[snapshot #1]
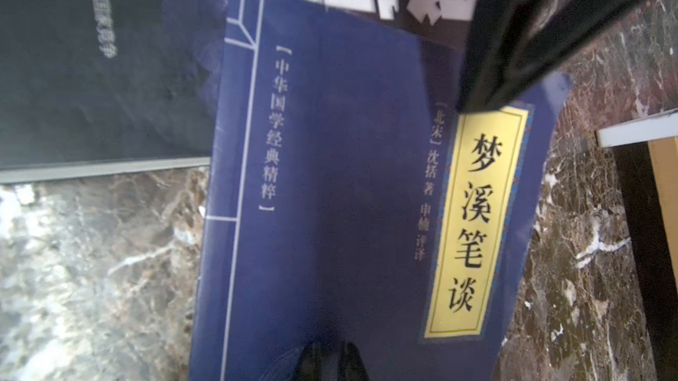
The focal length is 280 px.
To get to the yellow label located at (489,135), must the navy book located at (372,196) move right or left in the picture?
Right.
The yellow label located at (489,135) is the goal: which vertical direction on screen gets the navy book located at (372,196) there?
Up.
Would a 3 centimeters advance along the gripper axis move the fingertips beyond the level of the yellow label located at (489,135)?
No.
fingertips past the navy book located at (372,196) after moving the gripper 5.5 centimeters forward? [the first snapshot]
Yes.
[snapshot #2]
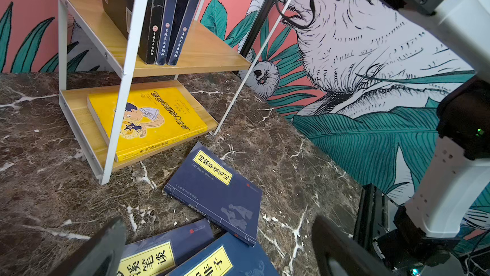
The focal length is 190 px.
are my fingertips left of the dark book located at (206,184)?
No.
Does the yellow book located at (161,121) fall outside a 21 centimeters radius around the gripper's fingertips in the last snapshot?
Yes.
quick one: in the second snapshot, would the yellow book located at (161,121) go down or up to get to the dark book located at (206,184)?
Down.
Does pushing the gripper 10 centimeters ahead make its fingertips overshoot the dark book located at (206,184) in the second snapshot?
No.
